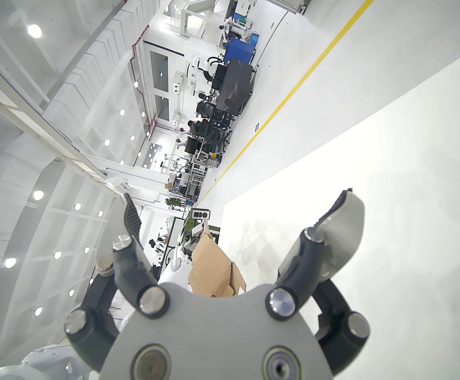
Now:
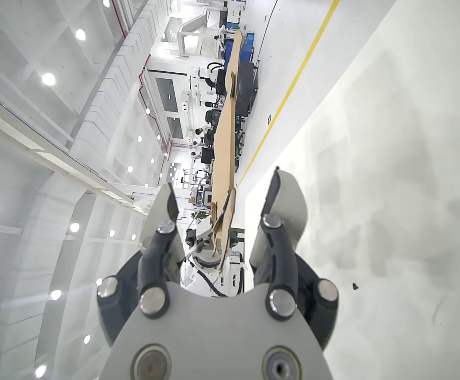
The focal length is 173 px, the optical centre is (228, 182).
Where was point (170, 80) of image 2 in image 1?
[165, 57]
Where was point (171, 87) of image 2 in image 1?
[166, 64]
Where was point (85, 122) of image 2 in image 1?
[66, 83]
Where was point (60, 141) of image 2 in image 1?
[35, 100]
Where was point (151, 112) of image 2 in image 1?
[139, 86]
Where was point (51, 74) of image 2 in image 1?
[38, 26]
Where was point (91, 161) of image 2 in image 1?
[66, 127]
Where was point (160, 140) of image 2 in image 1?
[144, 118]
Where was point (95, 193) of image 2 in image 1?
[65, 162]
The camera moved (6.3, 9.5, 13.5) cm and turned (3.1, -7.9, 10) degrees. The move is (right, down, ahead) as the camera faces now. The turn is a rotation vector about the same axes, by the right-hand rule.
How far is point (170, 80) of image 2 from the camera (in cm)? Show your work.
Match in image 1: (165, 57)
Lens distortion: too large to triangulate
Estimated depth ≈ 639.1 cm
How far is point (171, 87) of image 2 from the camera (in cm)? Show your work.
Match in image 1: (166, 64)
Lens distortion: too large to triangulate
Estimated depth ≈ 649.0 cm
